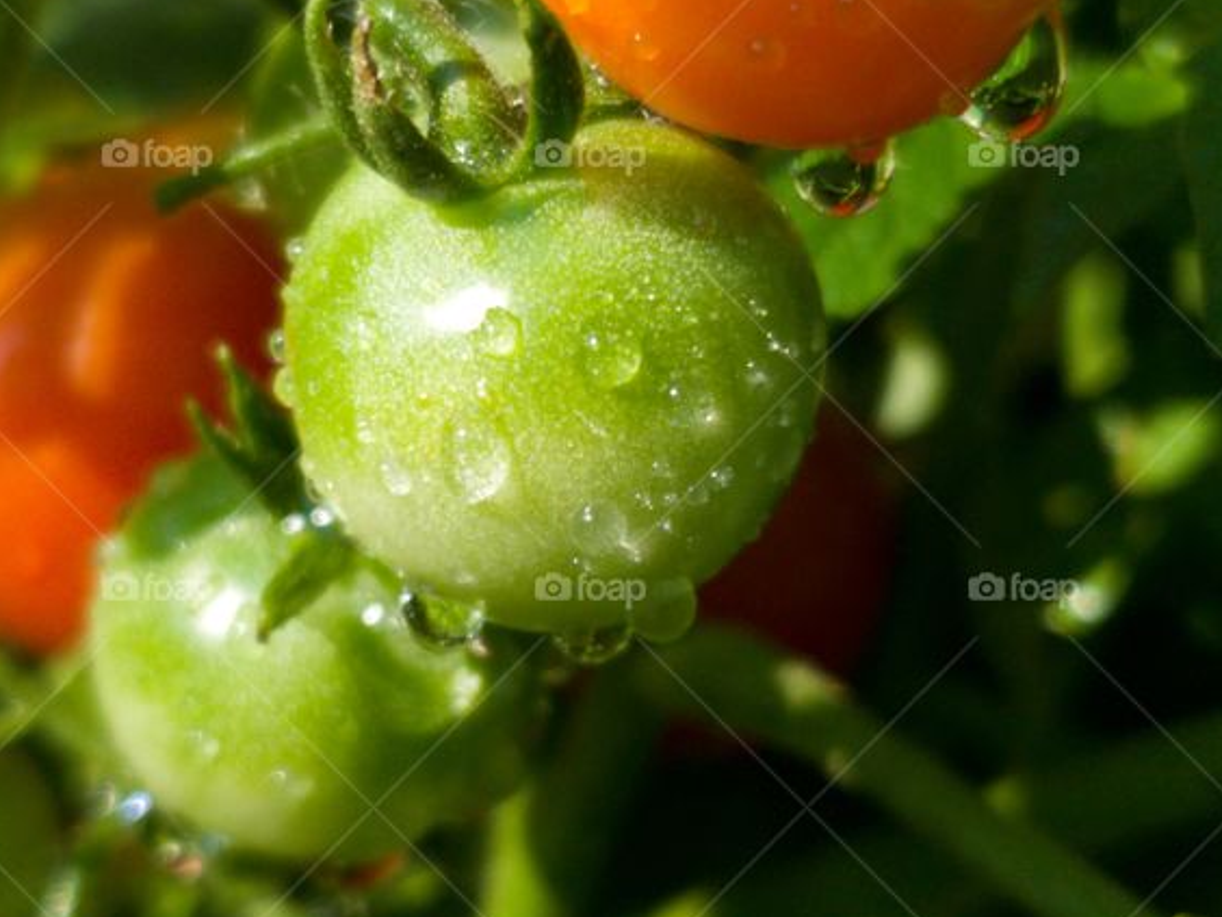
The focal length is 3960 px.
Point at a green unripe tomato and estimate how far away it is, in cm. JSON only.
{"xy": [562, 376], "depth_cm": 18.3}
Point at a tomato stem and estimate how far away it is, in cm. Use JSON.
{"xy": [919, 798], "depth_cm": 21.2}
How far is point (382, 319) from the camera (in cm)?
18.6
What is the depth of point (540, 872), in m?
0.233
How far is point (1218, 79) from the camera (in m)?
0.192
